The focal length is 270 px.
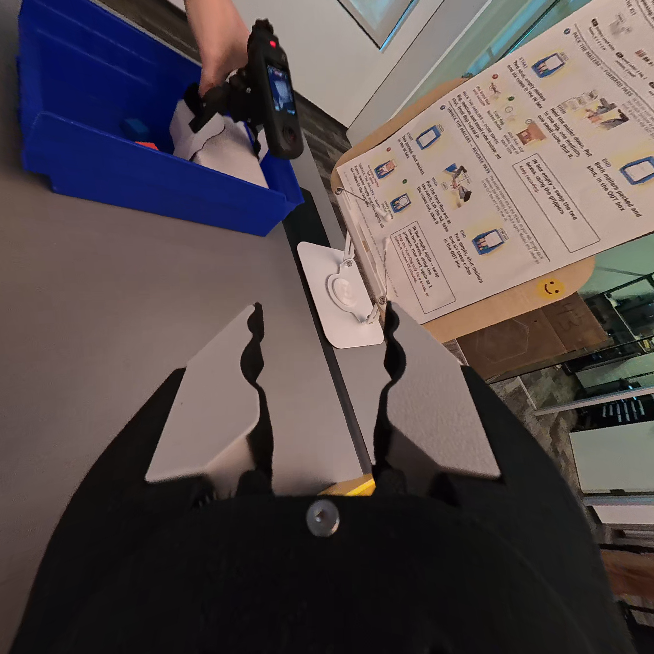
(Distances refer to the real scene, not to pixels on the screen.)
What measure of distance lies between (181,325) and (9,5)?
487 millimetres

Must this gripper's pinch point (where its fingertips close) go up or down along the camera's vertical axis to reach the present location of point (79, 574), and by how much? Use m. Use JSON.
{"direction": "down", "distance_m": 0.055}

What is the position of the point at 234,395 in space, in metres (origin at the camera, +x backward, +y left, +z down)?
(-0.080, 0.027, 0.020)

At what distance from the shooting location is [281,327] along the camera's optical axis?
421 millimetres

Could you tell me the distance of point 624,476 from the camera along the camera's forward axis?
290.5 cm

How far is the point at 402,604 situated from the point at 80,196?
1.436 feet

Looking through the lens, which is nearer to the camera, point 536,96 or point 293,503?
point 293,503

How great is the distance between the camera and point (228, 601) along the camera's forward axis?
0.135 ft

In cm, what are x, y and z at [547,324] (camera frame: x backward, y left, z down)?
(-213.8, -171.8, -2.0)

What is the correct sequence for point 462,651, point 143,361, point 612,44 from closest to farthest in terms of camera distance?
point 462,651 < point 143,361 < point 612,44

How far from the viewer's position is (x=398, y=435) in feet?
0.227

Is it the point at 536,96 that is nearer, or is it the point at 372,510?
the point at 372,510

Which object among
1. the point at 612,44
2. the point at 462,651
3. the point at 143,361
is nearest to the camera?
the point at 462,651

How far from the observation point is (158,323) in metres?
0.310

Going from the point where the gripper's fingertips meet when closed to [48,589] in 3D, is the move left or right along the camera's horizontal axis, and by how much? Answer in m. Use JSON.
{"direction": "left", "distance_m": 0.044}

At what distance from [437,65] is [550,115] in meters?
3.258

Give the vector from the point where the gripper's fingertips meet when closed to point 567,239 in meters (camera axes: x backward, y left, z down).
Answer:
(-0.143, -0.262, -0.081)

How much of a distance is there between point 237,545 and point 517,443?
6.6cm

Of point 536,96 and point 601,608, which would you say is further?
point 536,96

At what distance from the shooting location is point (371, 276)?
374 millimetres

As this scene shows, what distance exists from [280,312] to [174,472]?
377 mm

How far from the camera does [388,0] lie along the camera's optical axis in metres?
2.362

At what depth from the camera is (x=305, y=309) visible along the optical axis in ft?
1.543

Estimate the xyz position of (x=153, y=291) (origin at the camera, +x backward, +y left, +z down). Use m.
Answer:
(-0.322, 0.203, -0.042)

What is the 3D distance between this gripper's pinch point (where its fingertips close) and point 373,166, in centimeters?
35.6

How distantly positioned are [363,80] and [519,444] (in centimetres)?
378.9

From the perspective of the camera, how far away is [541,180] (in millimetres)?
315
